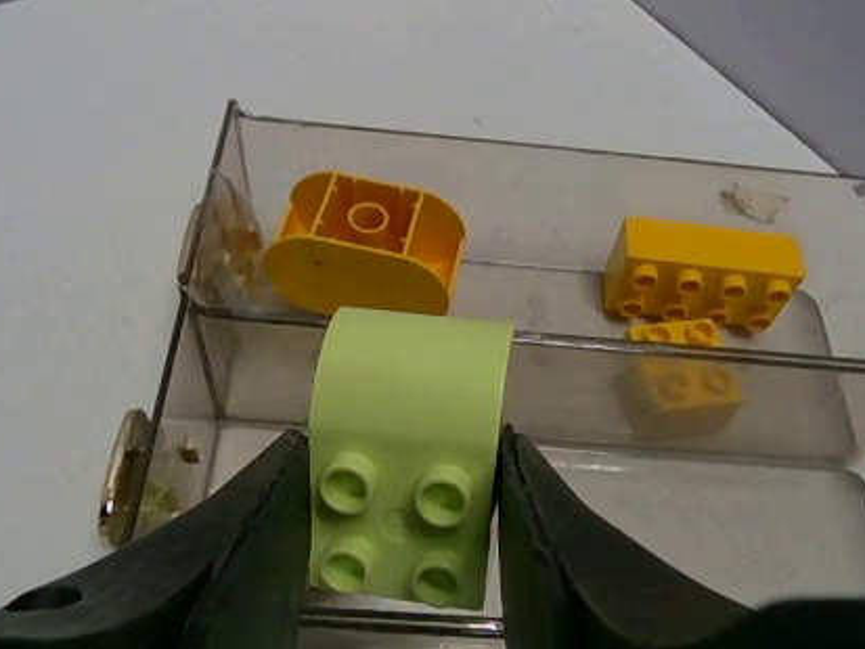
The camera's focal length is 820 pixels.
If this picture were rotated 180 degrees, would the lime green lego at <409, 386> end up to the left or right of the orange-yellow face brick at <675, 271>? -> right
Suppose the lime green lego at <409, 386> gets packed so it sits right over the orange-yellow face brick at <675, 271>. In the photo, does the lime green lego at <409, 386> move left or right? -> right
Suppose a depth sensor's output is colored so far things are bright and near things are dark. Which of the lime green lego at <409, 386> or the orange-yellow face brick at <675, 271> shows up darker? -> the lime green lego
